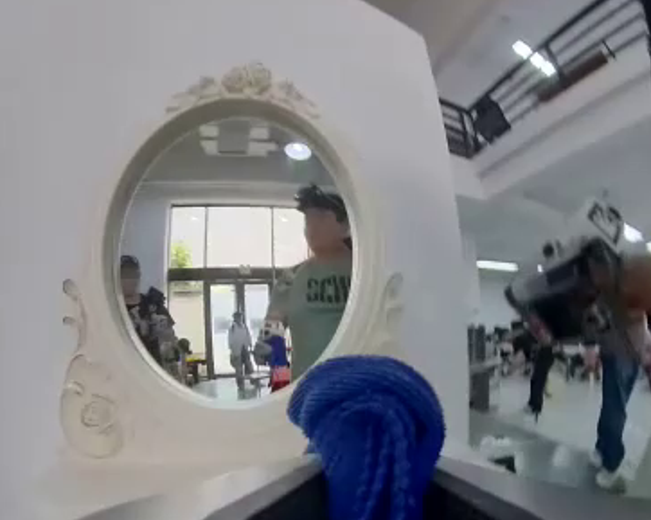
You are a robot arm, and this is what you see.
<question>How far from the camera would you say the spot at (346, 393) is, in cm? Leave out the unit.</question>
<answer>8.0</answer>
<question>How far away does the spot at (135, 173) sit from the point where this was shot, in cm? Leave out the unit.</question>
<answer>48.5</answer>
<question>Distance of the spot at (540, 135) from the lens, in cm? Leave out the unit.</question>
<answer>204.4</answer>
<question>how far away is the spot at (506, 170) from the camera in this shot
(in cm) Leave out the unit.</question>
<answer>250.9</answer>
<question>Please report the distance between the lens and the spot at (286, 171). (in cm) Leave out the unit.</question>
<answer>59.7</answer>
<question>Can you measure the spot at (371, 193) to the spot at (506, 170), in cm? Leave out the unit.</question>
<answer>277.5</answer>
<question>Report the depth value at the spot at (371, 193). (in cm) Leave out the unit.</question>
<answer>55.0</answer>
